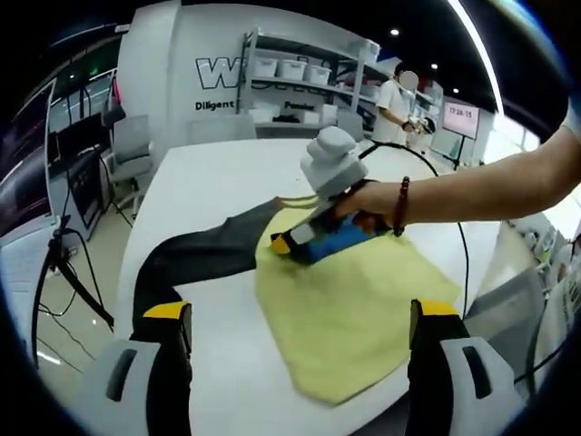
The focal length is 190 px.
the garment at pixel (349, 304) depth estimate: 0.262m
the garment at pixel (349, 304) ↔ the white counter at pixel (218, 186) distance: 0.460m
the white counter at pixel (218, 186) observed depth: 0.526m
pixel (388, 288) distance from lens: 0.289m
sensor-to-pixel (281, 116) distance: 2.157m
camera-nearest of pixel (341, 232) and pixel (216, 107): pixel (341, 232)
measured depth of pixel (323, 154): 0.208m
